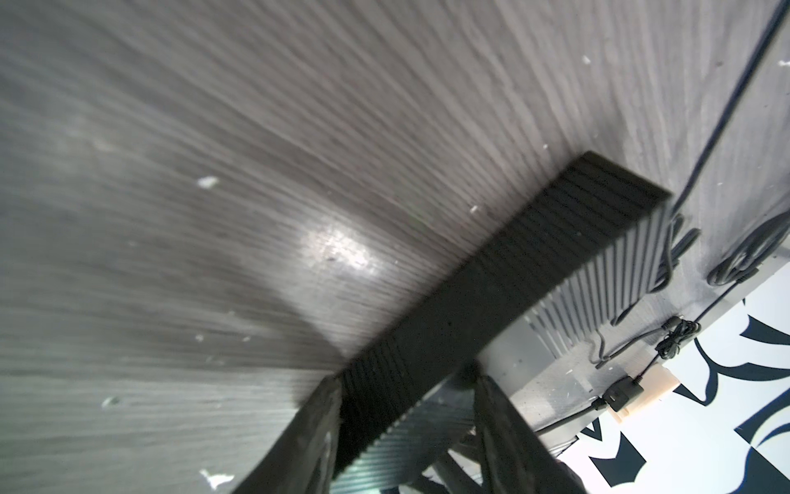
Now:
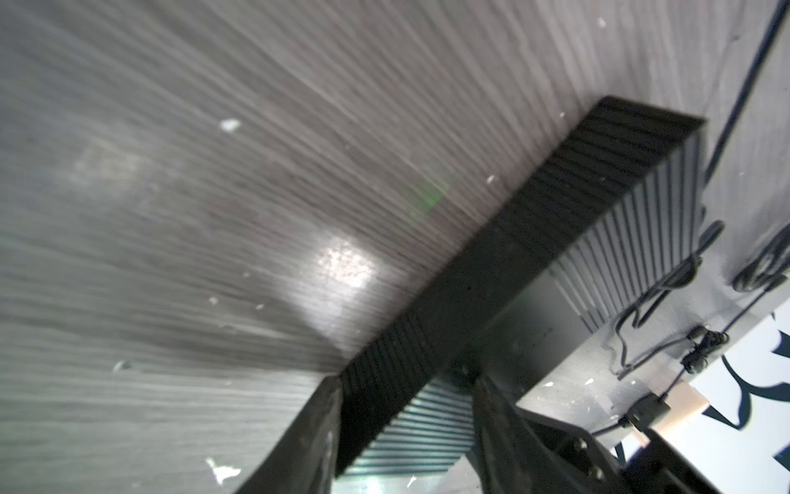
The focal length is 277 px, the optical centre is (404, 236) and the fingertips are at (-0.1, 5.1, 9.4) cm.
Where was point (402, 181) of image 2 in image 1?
[385, 218]
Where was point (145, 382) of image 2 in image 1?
[134, 413]
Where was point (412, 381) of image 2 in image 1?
[405, 398]
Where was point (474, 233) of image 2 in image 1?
[459, 260]
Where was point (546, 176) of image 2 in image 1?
[527, 220]
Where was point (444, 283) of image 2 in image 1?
[426, 313]
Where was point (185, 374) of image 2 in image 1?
[174, 402]
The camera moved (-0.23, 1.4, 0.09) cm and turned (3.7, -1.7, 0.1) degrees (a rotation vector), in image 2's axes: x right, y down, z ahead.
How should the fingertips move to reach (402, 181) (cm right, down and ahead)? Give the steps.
Match in image 1: (385, 218)
Lens distortion: small
With the camera's turn undone = (385, 218) rotated by (-3.7, 1.7, -0.1) degrees = (393, 236)
Shift in y = 236 - 181 = 55 px
Pixels from centre = 236 - 236 = 0 px
Depth = (focal length * move down - pixels from centre * move ahead) / shift = (277 * 1.4 - 0 * 0.09) / 55 = (387.8 - 0) / 55 = 387.8 / 55 = 7.1 cm
Right of the camera = (x - centre x) * depth / focal length = (402 - 404) * 7.1 / 277 = -0.1 cm
Down from the camera = (y - centre y) * depth / focal length = (181 - 236) * 7.1 / 277 = -1.4 cm
From the fingertips = (right, down, depth) - fingertips = (-0.1, -1.4, 7.1) - (-0.1, 5.1, 9.4) = (0.0, -6.5, -2.3) cm
Between the fingers? no
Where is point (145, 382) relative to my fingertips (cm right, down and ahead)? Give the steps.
Match in image 1: (134, 413)
Lens distortion: small
With the camera's turn undone = (134, 413) rotated by (-3.7, 1.7, -0.1) degrees = (139, 434)
Shift in y = 434 - 382 = 52 px
Pixels from centre = 434 - 236 = 198 px
Depth = (focal length * move down - pixels from centre * move ahead) / shift = (277 * 1.4 - 198 * 0.09) / 52 = (387.8 - 17.82) / 52 = 369.98 / 52 = 7.1 cm
Right of the camera ≈ -6.7 cm
Down from the camera ≈ 3.5 cm
From the fingertips = (right, down, depth) - fingertips = (-6.7, 3.5, 7.1) - (-0.1, 5.1, 9.4) = (-6.6, -1.6, -2.3) cm
Between the fingers? no
